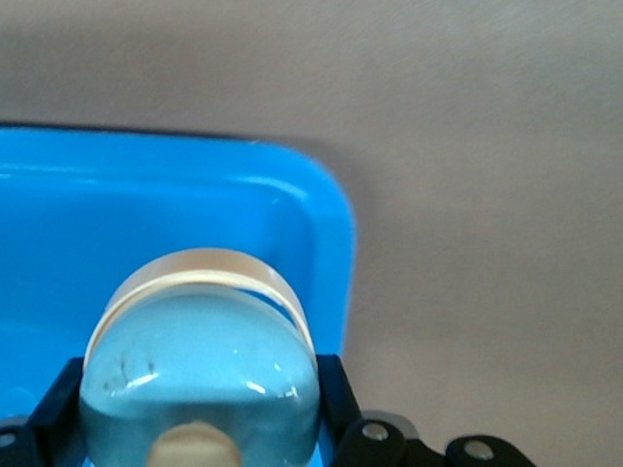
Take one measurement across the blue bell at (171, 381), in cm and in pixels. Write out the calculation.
Physical span ≈ 5.6 cm
Edge pixels: (81, 381), (318, 381)
Span in the image = 318 − 81 = 237 px
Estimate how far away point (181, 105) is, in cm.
21.3
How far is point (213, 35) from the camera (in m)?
0.21
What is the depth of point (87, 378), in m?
0.13
